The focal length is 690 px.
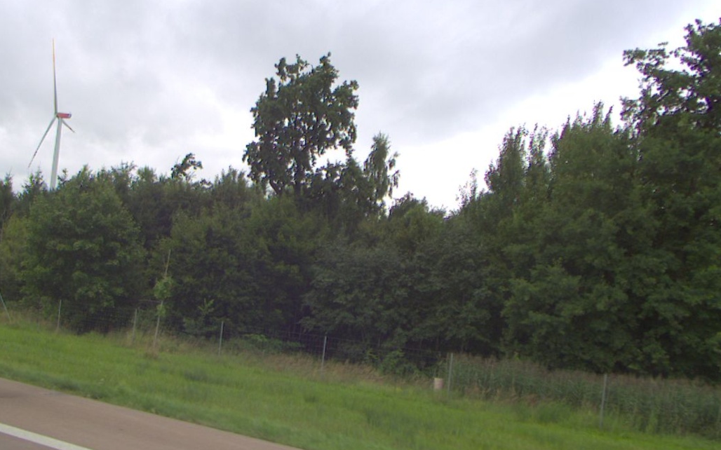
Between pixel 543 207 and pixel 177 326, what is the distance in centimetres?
2064

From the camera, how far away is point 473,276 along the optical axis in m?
36.2

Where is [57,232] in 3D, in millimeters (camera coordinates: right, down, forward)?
(-18034, 238, 39346)

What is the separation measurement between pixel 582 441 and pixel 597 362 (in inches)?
548

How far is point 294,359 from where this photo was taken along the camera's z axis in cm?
3556

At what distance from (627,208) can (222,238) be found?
20.2 m

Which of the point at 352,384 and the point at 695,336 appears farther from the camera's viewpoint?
the point at 695,336

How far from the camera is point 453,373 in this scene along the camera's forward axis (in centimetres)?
2483

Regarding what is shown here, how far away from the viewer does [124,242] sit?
4182 centimetres

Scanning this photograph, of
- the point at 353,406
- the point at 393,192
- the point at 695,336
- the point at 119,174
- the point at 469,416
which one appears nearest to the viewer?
the point at 353,406

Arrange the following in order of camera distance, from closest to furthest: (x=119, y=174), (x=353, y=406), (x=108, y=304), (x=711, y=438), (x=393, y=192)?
(x=353, y=406) < (x=711, y=438) < (x=108, y=304) < (x=393, y=192) < (x=119, y=174)

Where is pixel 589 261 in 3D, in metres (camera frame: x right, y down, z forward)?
(10.05, 1.65, 32.97)

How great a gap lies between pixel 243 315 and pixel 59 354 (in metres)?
17.0

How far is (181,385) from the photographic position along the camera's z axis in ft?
60.9

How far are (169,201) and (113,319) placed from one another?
2464 cm

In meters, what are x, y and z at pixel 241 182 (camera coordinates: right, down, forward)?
(-11.79, -4.05, 68.05)

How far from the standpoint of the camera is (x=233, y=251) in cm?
3911

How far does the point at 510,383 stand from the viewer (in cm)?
2843

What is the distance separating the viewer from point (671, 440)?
71.8 feet

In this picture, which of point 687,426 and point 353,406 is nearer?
point 353,406

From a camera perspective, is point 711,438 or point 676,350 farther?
point 676,350

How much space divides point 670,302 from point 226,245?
2182 cm

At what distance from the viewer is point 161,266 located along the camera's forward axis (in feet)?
134
